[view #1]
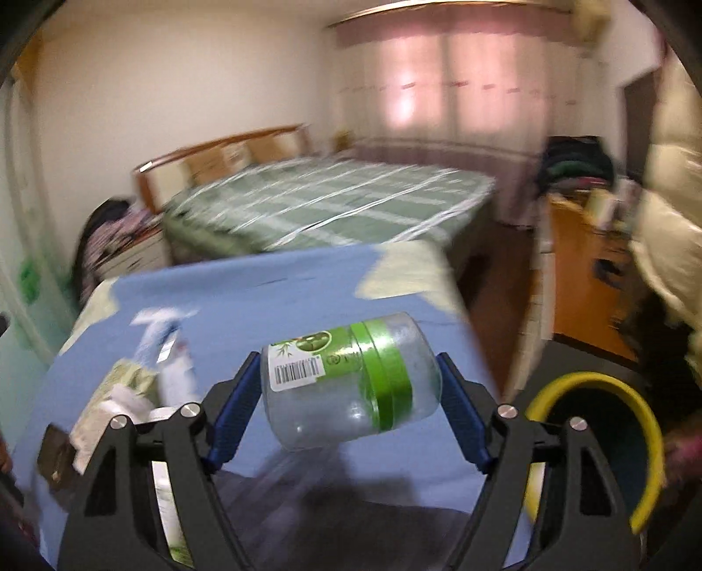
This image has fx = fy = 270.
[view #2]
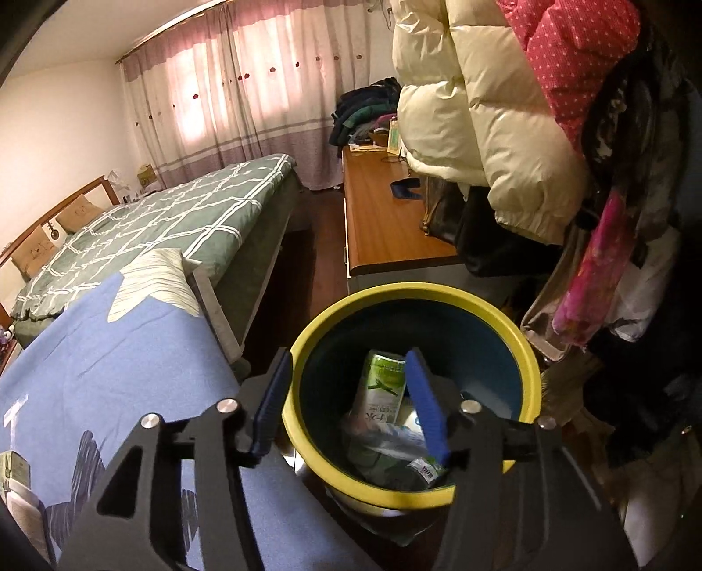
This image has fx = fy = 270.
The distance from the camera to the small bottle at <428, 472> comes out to 28.2 centimeters.
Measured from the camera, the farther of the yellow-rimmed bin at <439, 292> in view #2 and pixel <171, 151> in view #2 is pixel <171, 151> in view #2.
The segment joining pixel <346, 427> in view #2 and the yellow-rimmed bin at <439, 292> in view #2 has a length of 21.2 centimeters.
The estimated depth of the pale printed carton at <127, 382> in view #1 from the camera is 19.4 centimeters.
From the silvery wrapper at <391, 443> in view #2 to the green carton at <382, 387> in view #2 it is 8.7 centimeters.
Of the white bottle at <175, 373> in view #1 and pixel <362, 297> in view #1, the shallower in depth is the white bottle at <175, 373> in view #1.
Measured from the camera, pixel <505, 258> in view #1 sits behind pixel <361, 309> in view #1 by 179.1 centimeters.
